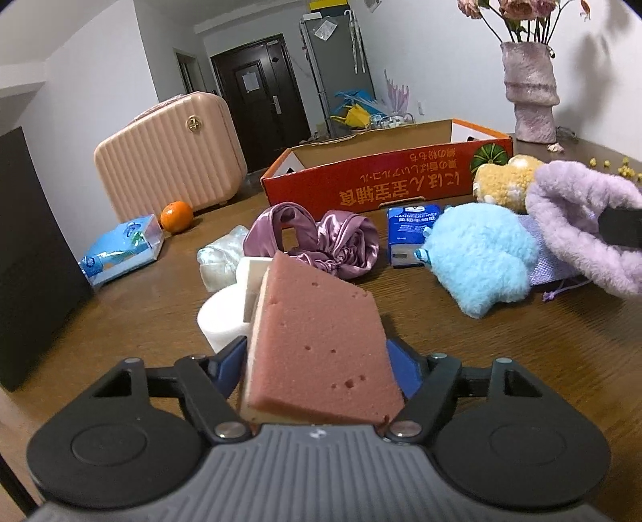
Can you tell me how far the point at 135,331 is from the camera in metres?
0.275

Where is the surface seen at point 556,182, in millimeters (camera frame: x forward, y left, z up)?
(122, -131, 48)

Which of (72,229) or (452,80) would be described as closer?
(452,80)

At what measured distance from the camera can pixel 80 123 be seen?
6.755 ft

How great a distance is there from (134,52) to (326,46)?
6.207ft

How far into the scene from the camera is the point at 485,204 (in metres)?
0.193

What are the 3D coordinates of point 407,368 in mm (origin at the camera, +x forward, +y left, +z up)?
(115, -36, -41)

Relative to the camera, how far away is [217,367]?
10.3cm

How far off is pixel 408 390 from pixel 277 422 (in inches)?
2.06

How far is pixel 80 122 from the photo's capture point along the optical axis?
205.5 centimetres

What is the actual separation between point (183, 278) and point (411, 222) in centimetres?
27.3

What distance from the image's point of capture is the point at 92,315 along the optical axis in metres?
0.337

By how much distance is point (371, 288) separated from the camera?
0.793 feet

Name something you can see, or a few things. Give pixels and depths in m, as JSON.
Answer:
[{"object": "brown wooden tabletop", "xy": [501, 350], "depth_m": 0.155}, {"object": "pale underside", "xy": [256, 335], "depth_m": 0.121}, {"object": "white foam roll", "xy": [223, 317], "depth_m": 0.200}, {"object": "light blue fuzzy plush", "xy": [480, 257], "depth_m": 0.176}]

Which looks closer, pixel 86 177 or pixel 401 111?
pixel 401 111

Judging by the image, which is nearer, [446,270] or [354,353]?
[354,353]

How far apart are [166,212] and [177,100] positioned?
25.4cm

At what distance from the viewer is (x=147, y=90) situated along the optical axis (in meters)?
2.073
